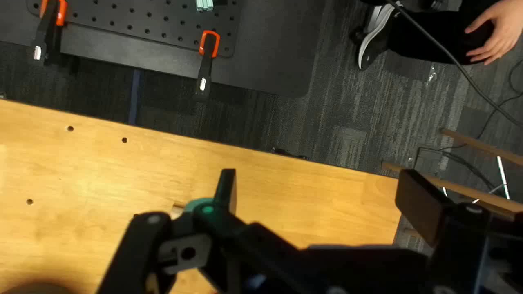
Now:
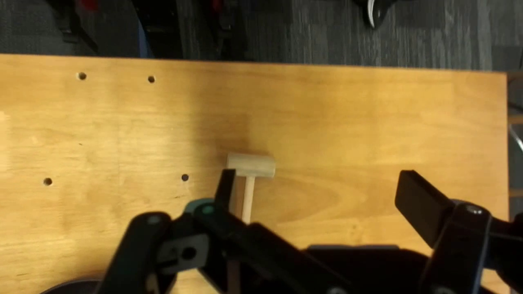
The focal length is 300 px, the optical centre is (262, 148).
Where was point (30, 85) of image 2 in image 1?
[28, 129]
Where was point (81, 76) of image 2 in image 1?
[69, 129]
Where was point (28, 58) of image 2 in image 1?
[29, 108]
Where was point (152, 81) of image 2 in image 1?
[124, 141]
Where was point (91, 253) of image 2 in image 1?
[54, 258]
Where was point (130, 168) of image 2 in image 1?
[95, 203]
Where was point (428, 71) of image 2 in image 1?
[347, 170]
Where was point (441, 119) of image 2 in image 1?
[347, 207]
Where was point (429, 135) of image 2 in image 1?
[335, 217]
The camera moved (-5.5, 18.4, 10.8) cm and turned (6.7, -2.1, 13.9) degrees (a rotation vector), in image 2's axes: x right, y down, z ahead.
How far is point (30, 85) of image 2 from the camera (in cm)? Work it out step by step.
In image 1: (28, 129)
Lens distortion: small
Without the rotation = (28, 129) rotated by (-6.7, 2.1, -13.9) degrees = (49, 218)
Disparity in y = 218 - 85 = 133 px
Pixels from centre = 218 - 148 = 70 px
Depth = (focal length * move down - pixels from centre * move ahead) / disparity = (300 * 18.4 - 70 * 10.8) / 133 = (5520 - 756) / 133 = 4764 / 133 = 35.8 cm
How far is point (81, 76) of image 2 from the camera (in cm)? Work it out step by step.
In image 1: (69, 129)
Lens distortion: small
Without the rotation = (69, 129) rotated by (-6.7, 2.1, -13.9) degrees = (88, 209)
Disparity in y = 209 - 76 = 133 px
Pixels from centre = 209 - 148 = 61 px
Depth = (focal length * move down - pixels from centre * move ahead) / disparity = (300 * 18.4 - 61 * 10.8) / 133 = (5520 - 658.8) / 133 = 4861.2 / 133 = 36.6 cm
